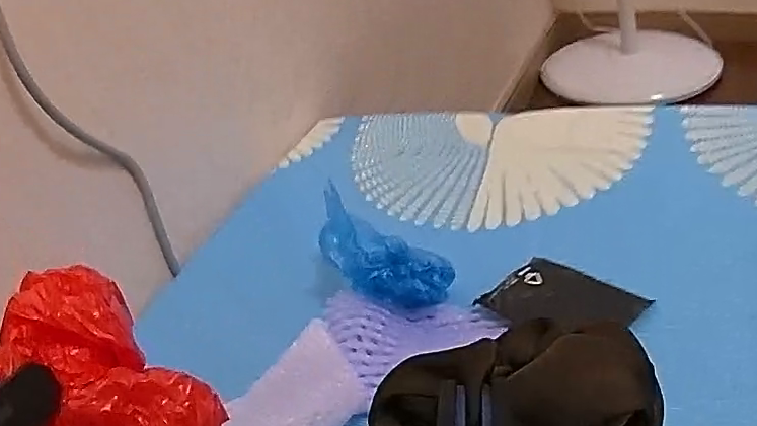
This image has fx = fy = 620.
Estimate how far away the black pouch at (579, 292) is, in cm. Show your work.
Physical span: about 8.7 cm
Opposite edges: (491, 290), (640, 295)
Span in pixels = sqrt((640 - 491)^2 + (295 - 290)^2) = 149 px
Depth = focal length * physical span / span in pixels = 620 * 8.7 / 149 = 36.2 cm
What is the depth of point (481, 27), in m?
1.052
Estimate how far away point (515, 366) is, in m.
0.135
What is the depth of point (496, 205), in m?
0.455
